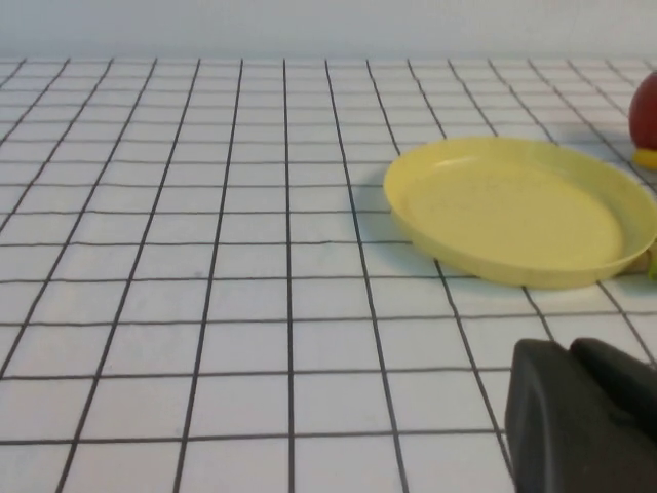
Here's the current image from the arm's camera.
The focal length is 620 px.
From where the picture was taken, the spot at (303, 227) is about 444 millimeters away.
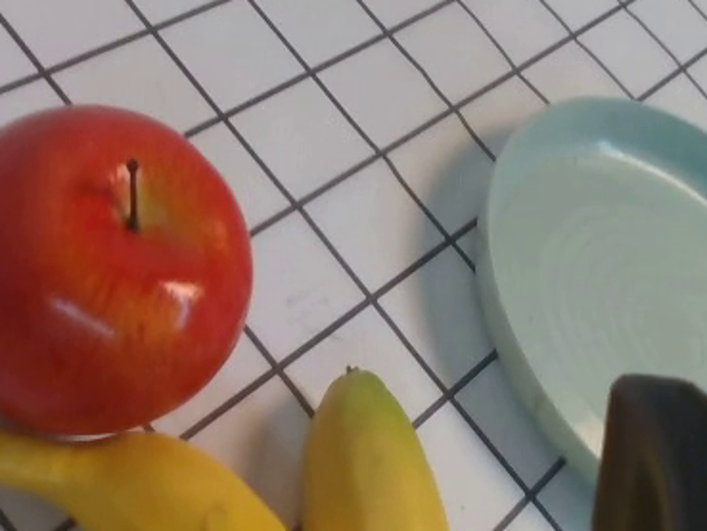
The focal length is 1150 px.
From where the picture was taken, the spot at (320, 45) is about 445 millimeters away.
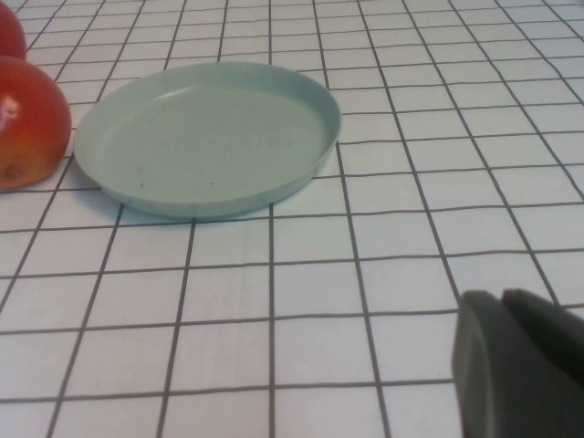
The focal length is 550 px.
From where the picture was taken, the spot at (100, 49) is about 554 millimeters away.
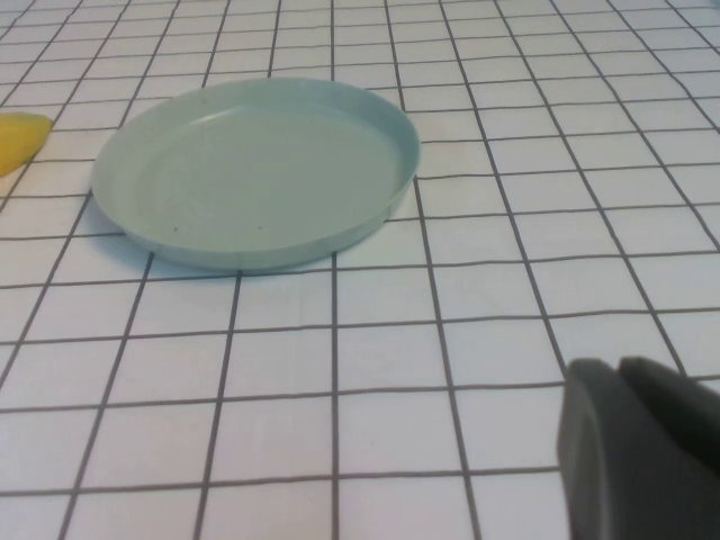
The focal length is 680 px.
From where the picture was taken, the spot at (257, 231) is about 383 millimeters away.
